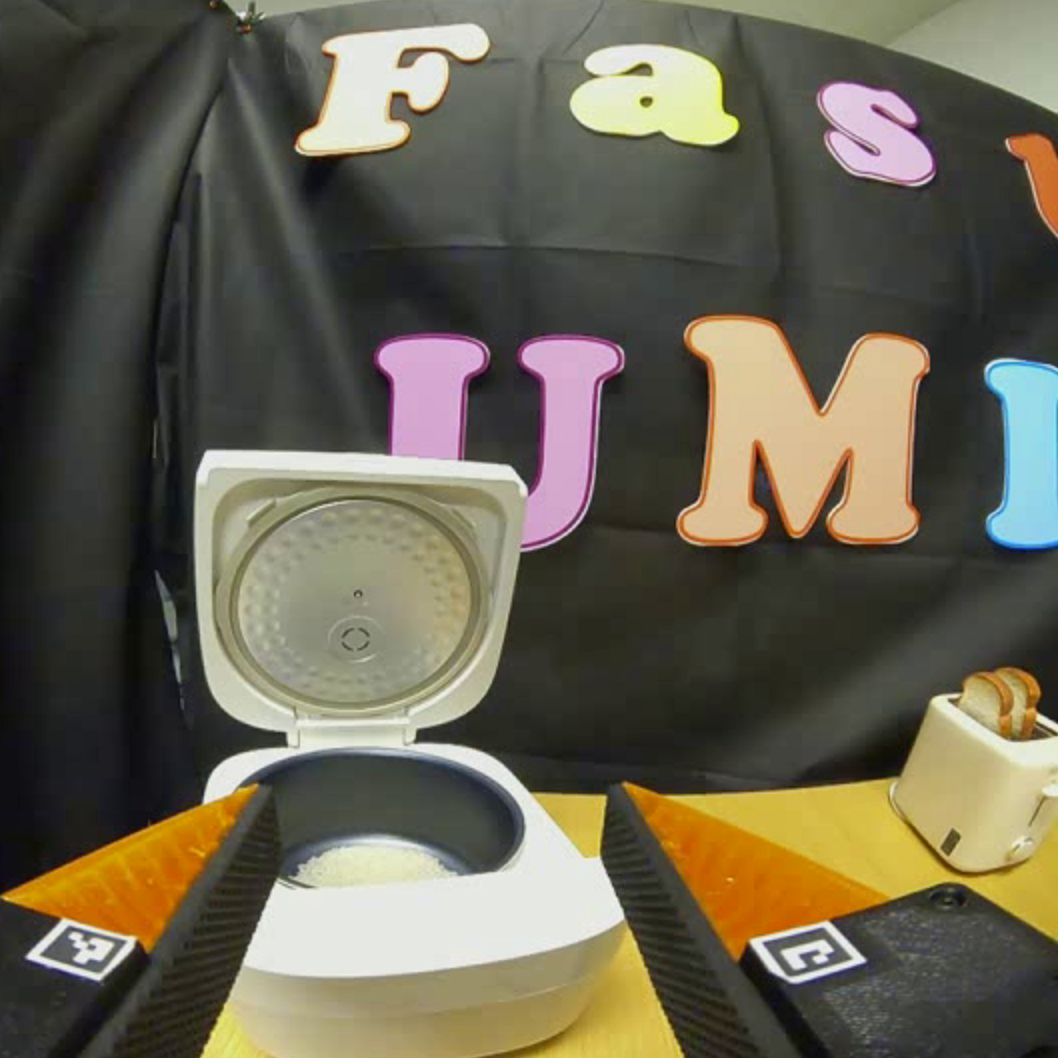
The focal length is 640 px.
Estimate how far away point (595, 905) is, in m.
0.234
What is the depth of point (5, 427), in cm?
54.4
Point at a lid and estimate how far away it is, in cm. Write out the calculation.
Location: (357, 549)
Edge pixels: (196, 595), (508, 602)
Apparent size = √((508 - 196)² + (602 - 595)²) = 312 px
Real size ≈ 22.8 cm
Depth = focal length · real size / apparent size = 640 · 22.8 / 312 = 46.8 cm
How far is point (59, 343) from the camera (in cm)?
60.6
